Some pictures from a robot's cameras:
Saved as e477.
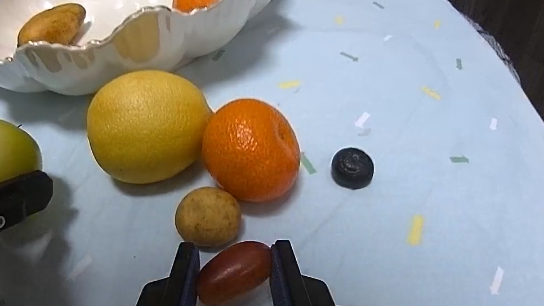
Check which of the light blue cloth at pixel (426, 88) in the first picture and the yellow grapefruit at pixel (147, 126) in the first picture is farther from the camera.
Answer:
light blue cloth
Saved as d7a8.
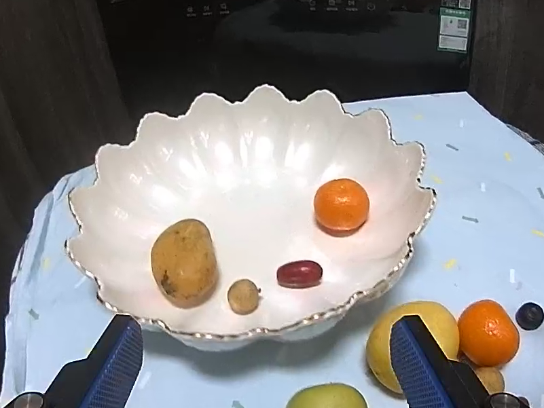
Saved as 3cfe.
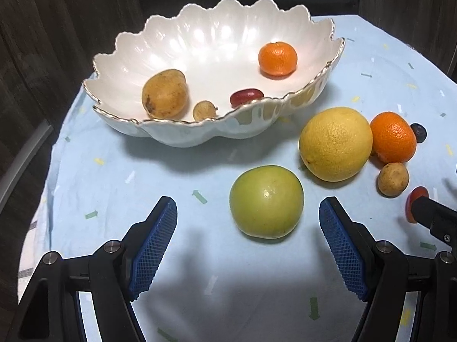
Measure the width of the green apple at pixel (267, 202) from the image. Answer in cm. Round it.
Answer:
5
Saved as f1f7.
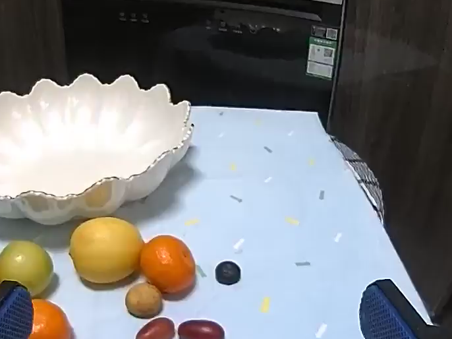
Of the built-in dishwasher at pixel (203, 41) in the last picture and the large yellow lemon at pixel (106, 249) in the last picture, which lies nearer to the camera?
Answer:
large yellow lemon
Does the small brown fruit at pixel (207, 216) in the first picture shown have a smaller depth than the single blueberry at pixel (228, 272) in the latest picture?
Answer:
yes
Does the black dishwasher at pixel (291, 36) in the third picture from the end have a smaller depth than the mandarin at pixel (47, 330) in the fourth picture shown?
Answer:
no
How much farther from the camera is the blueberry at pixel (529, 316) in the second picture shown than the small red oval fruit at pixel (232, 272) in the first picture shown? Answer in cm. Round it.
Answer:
14
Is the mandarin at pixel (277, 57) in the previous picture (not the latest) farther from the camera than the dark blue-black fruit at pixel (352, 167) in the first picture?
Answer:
yes
